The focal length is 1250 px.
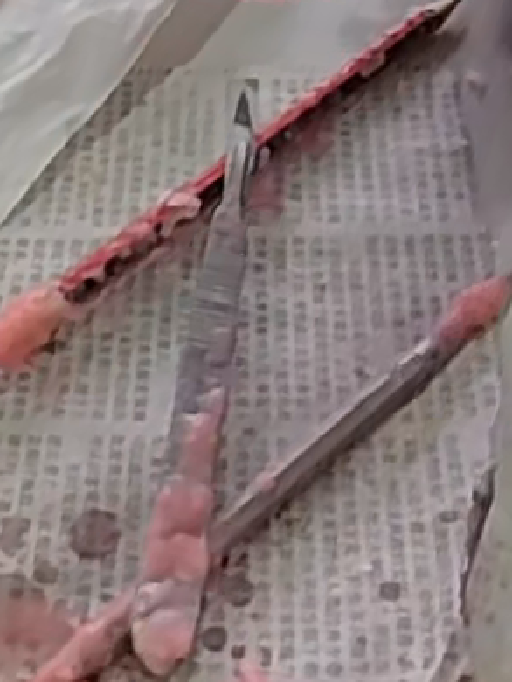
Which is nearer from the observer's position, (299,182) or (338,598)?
(338,598)

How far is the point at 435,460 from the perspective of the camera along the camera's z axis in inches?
10.03

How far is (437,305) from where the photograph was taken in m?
0.278

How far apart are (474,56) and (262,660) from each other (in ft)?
0.552

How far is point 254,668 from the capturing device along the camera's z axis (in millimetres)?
232

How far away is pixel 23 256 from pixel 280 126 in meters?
0.068

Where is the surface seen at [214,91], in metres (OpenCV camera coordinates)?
(-0.011, -0.064, 0.316)

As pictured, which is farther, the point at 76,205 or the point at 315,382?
the point at 76,205

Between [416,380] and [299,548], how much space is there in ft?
0.142

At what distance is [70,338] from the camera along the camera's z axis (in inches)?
10.69

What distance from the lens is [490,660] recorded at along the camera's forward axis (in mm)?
233

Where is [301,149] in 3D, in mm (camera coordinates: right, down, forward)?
(11, -46, 299)

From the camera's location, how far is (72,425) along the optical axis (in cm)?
26.0

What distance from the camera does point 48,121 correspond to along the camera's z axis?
29.8 cm

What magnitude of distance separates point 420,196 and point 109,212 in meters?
0.074

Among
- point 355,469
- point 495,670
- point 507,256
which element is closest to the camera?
point 495,670

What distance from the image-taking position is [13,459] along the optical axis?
254 millimetres

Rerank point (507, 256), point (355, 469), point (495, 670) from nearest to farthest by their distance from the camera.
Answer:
point (495, 670), point (355, 469), point (507, 256)

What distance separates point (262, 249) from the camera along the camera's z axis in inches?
11.24

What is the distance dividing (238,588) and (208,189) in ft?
0.308

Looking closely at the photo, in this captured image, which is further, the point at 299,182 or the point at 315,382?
the point at 299,182

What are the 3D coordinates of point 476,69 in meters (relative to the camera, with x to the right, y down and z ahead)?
(0.057, -0.071, 0.321)
